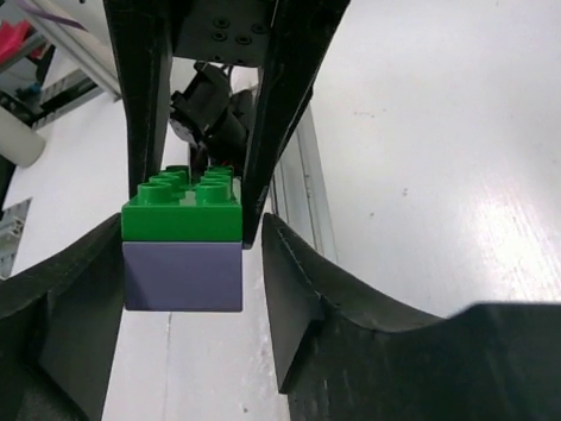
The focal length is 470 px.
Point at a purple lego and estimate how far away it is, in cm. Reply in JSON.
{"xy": [170, 276], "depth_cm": 12.6}
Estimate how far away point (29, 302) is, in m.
0.076
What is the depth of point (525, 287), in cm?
38.0
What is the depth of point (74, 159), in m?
0.909
